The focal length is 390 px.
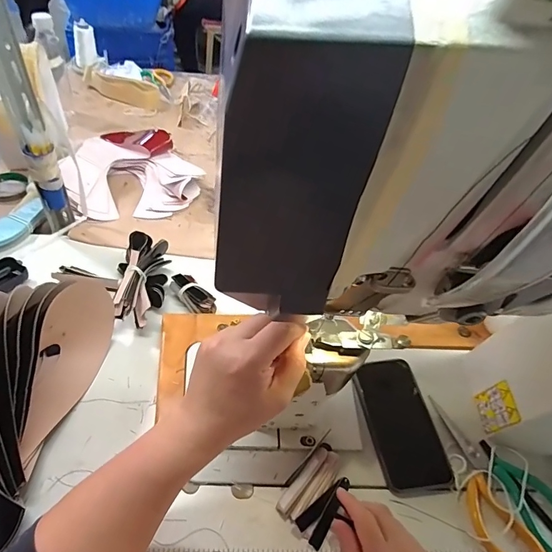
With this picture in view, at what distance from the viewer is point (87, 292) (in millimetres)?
466

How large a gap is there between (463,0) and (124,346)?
1.599 feet

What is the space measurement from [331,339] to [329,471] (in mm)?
188

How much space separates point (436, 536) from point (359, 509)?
0.10 m

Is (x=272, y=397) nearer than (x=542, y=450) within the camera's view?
Yes

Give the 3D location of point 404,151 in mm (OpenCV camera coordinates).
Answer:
(39, -38, 141)

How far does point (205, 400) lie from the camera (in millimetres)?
273

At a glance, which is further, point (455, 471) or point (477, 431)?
point (477, 431)

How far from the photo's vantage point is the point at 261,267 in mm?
190

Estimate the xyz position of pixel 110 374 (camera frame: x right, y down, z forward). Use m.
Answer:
(-0.217, 0.129, 0.469)

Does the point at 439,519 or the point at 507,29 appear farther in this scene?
the point at 439,519

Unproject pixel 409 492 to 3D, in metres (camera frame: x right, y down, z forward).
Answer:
(0.144, 0.241, 0.425)

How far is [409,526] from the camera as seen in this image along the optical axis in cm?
40.7

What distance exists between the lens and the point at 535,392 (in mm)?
441

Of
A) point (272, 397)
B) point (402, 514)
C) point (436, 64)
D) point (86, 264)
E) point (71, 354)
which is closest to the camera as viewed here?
point (436, 64)

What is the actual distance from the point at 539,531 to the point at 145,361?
0.48 m

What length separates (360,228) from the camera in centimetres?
16.6

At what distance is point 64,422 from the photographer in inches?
16.09

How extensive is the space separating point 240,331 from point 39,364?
32.6cm

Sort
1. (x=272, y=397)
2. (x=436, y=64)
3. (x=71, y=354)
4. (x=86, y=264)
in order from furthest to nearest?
(x=86, y=264) > (x=71, y=354) > (x=272, y=397) > (x=436, y=64)

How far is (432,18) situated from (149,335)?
1.583 ft

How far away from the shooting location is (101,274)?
57.5 centimetres

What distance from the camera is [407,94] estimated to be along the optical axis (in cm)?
12.9
